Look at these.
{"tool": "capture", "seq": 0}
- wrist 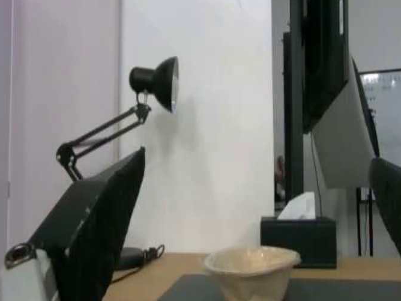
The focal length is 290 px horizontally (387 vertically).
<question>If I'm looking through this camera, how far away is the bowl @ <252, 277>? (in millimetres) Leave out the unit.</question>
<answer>433</answer>
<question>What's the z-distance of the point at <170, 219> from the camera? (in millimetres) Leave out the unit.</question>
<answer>982</answer>
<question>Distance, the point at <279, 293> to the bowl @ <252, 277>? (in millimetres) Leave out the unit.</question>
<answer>66</answer>
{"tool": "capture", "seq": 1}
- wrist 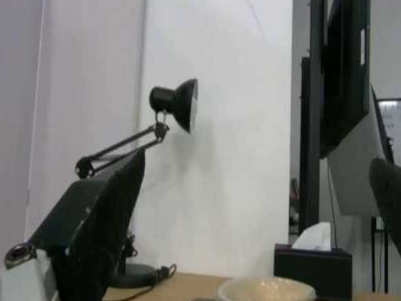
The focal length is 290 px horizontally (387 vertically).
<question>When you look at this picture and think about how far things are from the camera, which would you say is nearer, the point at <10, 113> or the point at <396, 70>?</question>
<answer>point at <10, 113></answer>
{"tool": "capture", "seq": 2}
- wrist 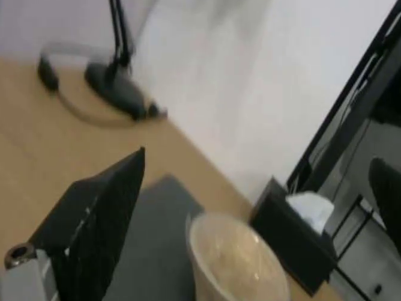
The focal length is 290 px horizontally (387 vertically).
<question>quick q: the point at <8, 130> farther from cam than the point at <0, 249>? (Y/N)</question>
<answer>Y.</answer>
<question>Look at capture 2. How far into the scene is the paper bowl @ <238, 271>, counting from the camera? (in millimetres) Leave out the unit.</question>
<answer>463</answer>
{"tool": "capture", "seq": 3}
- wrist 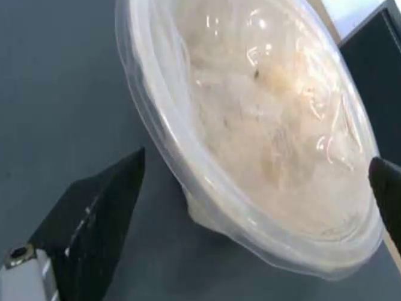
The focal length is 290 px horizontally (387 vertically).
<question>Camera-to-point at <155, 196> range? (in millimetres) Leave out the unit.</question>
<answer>163</answer>
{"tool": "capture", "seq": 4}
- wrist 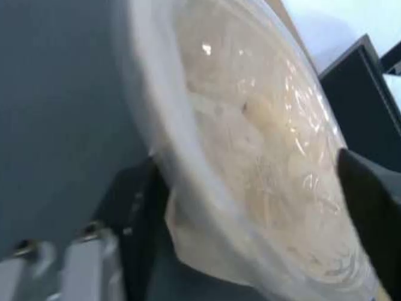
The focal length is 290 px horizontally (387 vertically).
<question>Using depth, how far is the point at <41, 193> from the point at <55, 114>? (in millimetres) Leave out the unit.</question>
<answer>32</answer>
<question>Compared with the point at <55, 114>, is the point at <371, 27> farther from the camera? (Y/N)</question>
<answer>Y.</answer>
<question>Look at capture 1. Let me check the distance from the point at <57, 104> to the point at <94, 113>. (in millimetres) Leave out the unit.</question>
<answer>148</answer>
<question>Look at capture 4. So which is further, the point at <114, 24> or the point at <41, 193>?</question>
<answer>point at <114, 24></answer>
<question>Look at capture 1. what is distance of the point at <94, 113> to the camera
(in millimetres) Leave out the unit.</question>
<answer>1073</answer>
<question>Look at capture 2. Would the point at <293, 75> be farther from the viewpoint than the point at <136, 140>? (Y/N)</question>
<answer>Y.</answer>
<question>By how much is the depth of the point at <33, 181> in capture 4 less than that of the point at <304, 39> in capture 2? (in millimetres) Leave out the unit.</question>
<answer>612</answer>
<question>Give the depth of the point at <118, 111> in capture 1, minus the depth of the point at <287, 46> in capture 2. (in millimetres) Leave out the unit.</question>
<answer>296</answer>
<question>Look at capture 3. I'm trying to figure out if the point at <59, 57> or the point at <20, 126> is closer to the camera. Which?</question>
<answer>point at <20, 126></answer>
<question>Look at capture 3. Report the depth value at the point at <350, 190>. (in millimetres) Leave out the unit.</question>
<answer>185</answer>
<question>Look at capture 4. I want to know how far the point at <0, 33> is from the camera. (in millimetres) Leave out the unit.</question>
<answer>146</answer>
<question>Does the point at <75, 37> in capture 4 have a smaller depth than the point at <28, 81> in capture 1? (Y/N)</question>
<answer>Y.</answer>
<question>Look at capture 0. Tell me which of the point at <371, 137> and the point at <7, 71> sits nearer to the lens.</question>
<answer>point at <7, 71></answer>
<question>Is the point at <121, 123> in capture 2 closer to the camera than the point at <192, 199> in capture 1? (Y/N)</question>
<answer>Y.</answer>
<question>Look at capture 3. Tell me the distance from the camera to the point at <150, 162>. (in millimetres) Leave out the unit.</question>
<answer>169</answer>
